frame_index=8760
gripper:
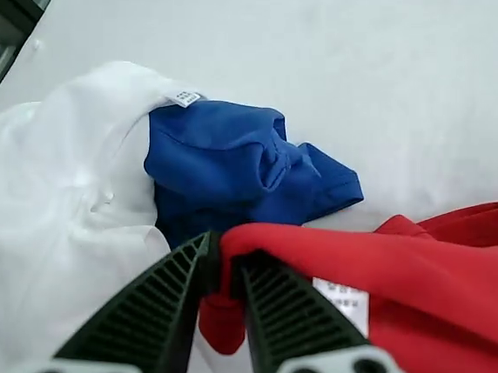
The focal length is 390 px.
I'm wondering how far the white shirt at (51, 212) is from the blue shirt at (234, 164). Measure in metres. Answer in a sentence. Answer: In the real scene, the blue shirt at (234, 164) and the white shirt at (51, 212) are separated by 0.094 m, point to point.
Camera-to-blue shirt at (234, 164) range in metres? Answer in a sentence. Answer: The camera's distance to the blue shirt at (234, 164) comes out to 0.189 m.
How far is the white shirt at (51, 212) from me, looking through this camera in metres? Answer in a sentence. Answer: The range from the camera to the white shirt at (51, 212) is 0.194 m.
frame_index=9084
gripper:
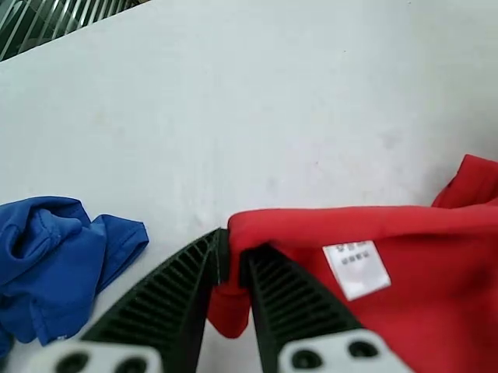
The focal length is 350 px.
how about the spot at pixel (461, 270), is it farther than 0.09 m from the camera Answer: yep
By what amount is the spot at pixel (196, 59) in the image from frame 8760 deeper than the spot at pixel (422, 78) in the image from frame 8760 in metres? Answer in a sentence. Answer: Seen from the camera, the spot at pixel (196, 59) in the image from frame 8760 lies further off than the spot at pixel (422, 78) in the image from frame 8760 by about 0.066 m.
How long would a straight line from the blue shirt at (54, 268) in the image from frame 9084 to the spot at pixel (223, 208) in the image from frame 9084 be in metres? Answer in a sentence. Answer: The Euclidean distance from the blue shirt at (54, 268) in the image from frame 9084 to the spot at pixel (223, 208) in the image from frame 9084 measures 0.104 m.
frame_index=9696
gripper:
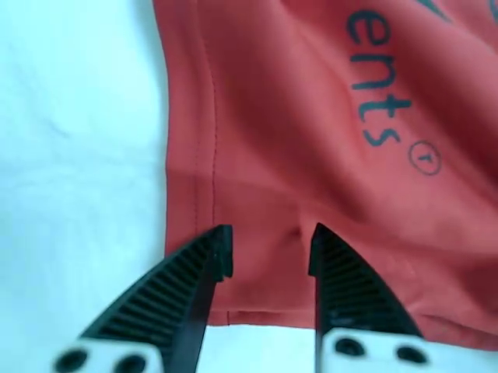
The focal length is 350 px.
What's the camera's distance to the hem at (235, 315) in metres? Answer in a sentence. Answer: Relative to the camera, the hem at (235, 315) sits at a depth of 0.143 m.
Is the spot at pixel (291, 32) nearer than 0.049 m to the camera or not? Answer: nope
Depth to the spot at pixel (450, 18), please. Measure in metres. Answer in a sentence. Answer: The camera's distance to the spot at pixel (450, 18) comes out to 0.122 m.
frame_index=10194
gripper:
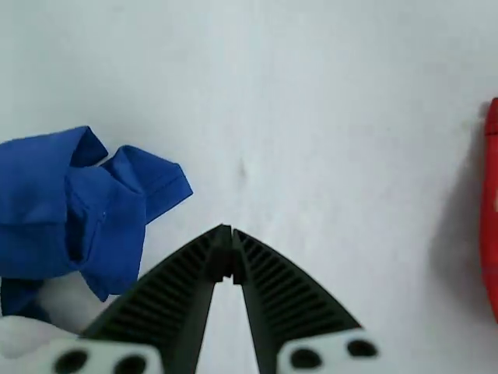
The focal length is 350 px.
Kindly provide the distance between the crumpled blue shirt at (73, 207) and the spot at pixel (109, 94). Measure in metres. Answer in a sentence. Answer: The real-world distance between the crumpled blue shirt at (73, 207) and the spot at pixel (109, 94) is approximately 0.083 m.
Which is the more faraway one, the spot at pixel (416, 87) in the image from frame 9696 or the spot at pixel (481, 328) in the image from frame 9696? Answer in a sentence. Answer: Comparing how far the spot at pixel (416, 87) in the image from frame 9696 and the spot at pixel (481, 328) in the image from frame 9696 are from the camera, the farther is the spot at pixel (481, 328) in the image from frame 9696.
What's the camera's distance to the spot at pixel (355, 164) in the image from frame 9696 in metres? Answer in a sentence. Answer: In camera coordinates, the spot at pixel (355, 164) in the image from frame 9696 has a depth of 0.129 m.
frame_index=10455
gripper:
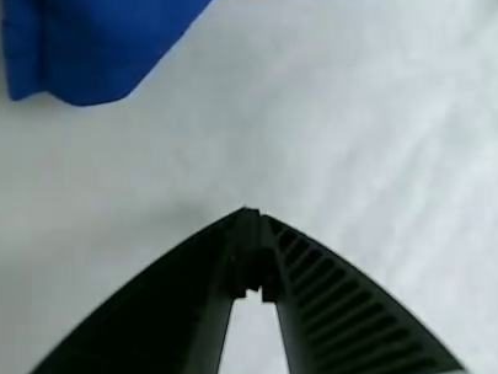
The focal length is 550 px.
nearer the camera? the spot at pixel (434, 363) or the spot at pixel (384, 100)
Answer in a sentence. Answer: From the camera's viewpoint, the closer of the spot at pixel (434, 363) and the spot at pixel (384, 100) is the spot at pixel (434, 363).
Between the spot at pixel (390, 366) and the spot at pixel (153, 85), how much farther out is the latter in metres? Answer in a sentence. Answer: The additional distance from the camera to the spot at pixel (153, 85), beyond the spot at pixel (390, 366), is 0.051 m.
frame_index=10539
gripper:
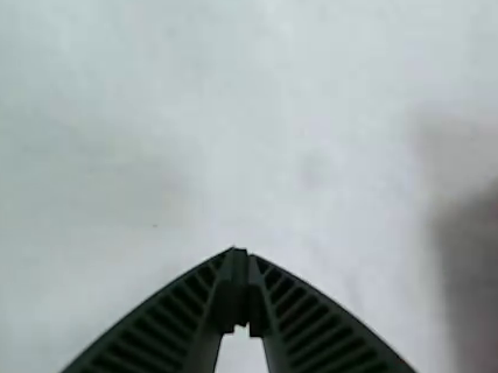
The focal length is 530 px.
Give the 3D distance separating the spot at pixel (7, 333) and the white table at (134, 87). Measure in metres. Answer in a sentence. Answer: The direct distance between the spot at pixel (7, 333) and the white table at (134, 87) works out to 0.086 m.
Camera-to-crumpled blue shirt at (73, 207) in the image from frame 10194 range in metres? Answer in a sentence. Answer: The depth at the crumpled blue shirt at (73, 207) in the image from frame 10194 is 0.164 m.
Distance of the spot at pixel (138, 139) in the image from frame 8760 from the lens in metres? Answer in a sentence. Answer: The estimated depth of the spot at pixel (138, 139) in the image from frame 8760 from the camera is 0.210 m.
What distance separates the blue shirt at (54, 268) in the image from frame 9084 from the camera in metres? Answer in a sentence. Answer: The depth at the blue shirt at (54, 268) in the image from frame 9084 is 0.201 m.
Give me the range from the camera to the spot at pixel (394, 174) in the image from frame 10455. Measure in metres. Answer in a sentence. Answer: In camera coordinates, the spot at pixel (394, 174) in the image from frame 10455 has a depth of 0.133 m.
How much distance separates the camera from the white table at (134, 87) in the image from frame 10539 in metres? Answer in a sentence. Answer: From where the picture was taken, the white table at (134, 87) in the image from frame 10539 is about 0.144 m away.
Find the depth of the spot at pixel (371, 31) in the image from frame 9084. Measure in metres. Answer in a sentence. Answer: The spot at pixel (371, 31) in the image from frame 9084 has a depth from the camera of 0.263 m.
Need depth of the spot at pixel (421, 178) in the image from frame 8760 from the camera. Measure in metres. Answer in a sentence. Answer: The distance from the camera to the spot at pixel (421, 178) in the image from frame 8760 is 0.225 m.
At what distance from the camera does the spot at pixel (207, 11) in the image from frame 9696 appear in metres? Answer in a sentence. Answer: From the lens, the spot at pixel (207, 11) in the image from frame 9696 is about 0.116 m away.
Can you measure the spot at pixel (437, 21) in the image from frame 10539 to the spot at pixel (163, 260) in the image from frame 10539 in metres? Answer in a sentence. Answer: Going straight from the spot at pixel (437, 21) in the image from frame 10539 to the spot at pixel (163, 260) in the image from frame 10539 covers 0.100 m.
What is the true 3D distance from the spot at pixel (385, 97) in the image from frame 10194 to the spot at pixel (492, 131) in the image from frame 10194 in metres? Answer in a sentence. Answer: The 3D distance between the spot at pixel (385, 97) in the image from frame 10194 and the spot at pixel (492, 131) in the image from frame 10194 comes to 0.060 m.
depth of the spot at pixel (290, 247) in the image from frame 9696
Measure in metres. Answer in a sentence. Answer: The spot at pixel (290, 247) in the image from frame 9696 lies at roughly 0.137 m from the camera.
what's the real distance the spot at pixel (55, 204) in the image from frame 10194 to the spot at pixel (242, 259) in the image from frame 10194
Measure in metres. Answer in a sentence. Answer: As the crow flies, the spot at pixel (55, 204) in the image from frame 10194 to the spot at pixel (242, 259) in the image from frame 10194 is 0.096 m.
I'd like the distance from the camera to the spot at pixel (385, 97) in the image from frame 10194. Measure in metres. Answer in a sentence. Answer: Measured from the camera, the spot at pixel (385, 97) in the image from frame 10194 is 0.197 m away.
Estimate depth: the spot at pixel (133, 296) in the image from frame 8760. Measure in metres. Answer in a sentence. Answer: In camera coordinates, the spot at pixel (133, 296) in the image from frame 8760 has a depth of 0.100 m.
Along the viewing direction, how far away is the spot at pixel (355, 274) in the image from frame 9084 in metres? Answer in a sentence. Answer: Relative to the camera, the spot at pixel (355, 274) in the image from frame 9084 sits at a depth of 0.136 m.
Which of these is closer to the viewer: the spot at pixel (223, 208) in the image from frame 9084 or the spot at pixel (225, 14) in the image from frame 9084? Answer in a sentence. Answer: Of the spot at pixel (225, 14) in the image from frame 9084 and the spot at pixel (223, 208) in the image from frame 9084, the one nearer the lens is the spot at pixel (223, 208) in the image from frame 9084.
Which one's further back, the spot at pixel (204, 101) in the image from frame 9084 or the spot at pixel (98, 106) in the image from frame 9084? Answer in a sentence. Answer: Of the spot at pixel (204, 101) in the image from frame 9084 and the spot at pixel (98, 106) in the image from frame 9084, the camera is farther from the spot at pixel (98, 106) in the image from frame 9084.
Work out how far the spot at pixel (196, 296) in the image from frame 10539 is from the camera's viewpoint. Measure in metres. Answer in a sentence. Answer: The estimated depth of the spot at pixel (196, 296) in the image from frame 10539 from the camera is 0.111 m.
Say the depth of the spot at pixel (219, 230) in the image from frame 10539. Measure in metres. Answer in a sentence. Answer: The image puts the spot at pixel (219, 230) in the image from frame 10539 at a depth of 0.151 m.
